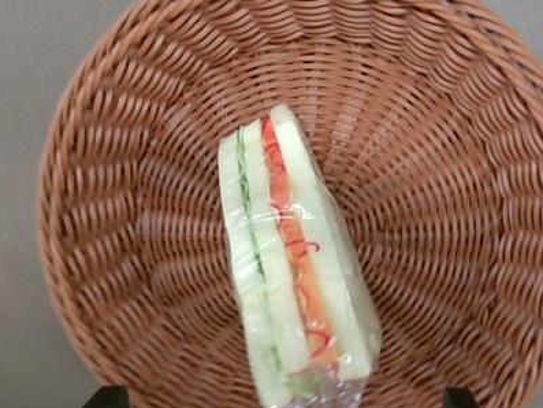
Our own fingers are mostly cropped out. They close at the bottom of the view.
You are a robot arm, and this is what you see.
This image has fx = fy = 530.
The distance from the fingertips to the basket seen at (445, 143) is nineteen centimetres.
